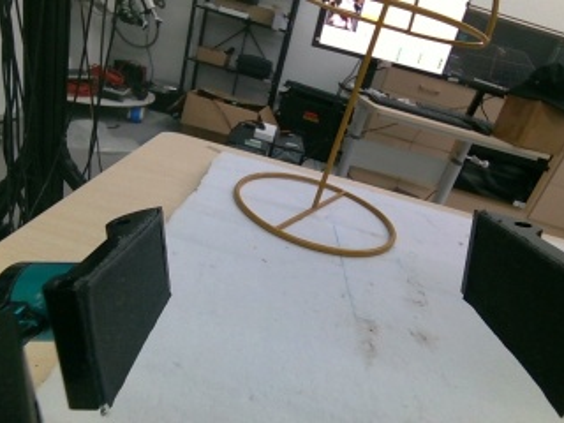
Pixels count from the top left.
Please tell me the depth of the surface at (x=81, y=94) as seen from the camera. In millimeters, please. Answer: 2411 millimeters.
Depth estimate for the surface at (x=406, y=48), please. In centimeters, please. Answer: 169.6 centimeters or so.
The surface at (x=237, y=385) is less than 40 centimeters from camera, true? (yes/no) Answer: Yes
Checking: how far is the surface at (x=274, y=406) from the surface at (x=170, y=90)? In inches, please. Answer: It comes to 124.4 inches.
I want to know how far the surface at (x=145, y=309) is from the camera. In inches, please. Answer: 3.3 inches or so.
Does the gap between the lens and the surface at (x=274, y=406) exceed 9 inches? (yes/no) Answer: No
